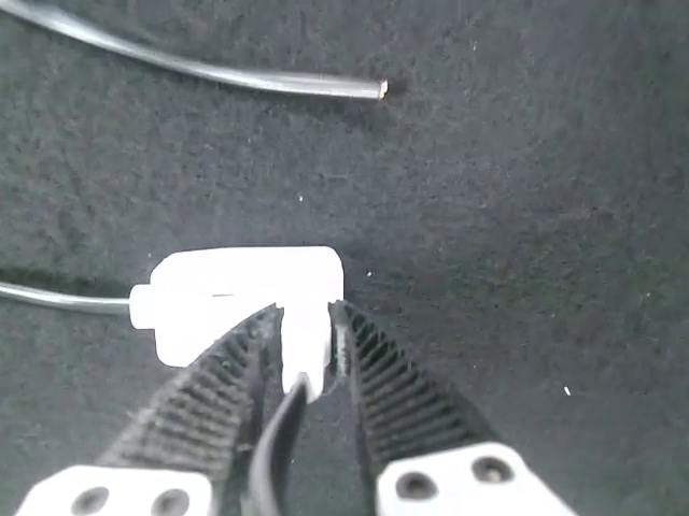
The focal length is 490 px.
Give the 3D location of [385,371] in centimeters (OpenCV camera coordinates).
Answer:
(1.0, 2.5, 10.1)

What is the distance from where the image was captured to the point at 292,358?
0.121 meters

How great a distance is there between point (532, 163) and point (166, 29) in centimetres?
10.1

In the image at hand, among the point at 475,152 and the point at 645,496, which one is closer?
the point at 475,152

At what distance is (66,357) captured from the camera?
0.144 m

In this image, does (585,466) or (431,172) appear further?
(585,466)

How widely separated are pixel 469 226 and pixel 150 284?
9.2cm

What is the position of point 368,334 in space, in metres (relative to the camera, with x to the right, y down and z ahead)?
(0.007, 0.020, 0.116)

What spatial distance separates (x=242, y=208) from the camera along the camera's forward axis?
0.441 feet

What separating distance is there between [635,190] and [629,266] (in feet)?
0.072

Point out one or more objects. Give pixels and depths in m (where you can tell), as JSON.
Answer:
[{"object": "black cord", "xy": [271, 446]}, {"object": "wider white block", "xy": [243, 289], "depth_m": 0.129}]

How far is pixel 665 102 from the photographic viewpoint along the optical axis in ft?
0.430

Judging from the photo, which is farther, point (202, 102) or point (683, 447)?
point (683, 447)

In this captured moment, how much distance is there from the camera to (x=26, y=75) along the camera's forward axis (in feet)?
0.409

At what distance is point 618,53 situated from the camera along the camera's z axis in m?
0.127

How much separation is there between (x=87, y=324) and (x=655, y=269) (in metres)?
0.165

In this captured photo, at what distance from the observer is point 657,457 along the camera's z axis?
159 mm

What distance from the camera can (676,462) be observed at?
16.0 centimetres
